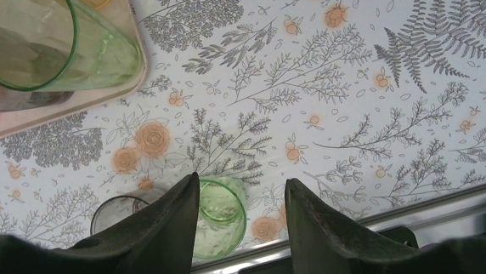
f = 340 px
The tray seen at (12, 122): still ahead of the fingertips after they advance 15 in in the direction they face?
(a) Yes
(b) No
b

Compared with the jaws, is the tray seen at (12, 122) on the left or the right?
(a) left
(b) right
a

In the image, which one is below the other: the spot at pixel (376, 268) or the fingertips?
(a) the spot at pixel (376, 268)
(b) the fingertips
a

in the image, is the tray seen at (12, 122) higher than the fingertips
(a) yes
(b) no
a

